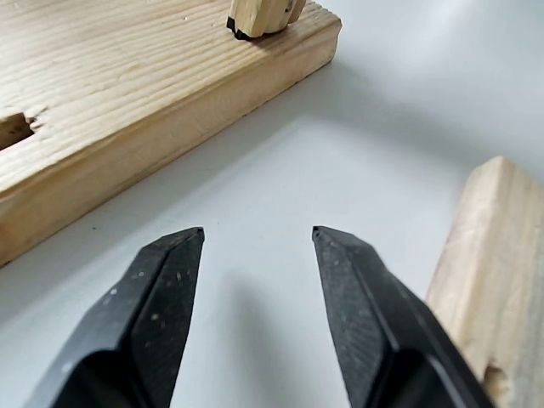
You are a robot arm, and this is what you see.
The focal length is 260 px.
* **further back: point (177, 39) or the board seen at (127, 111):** point (177, 39)
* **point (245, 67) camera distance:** 0.13 metres
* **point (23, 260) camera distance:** 0.10 metres
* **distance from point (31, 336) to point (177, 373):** 0.06 metres
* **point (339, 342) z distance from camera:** 0.08 metres
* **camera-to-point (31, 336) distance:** 0.09 metres
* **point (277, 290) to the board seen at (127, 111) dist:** 0.10 metres
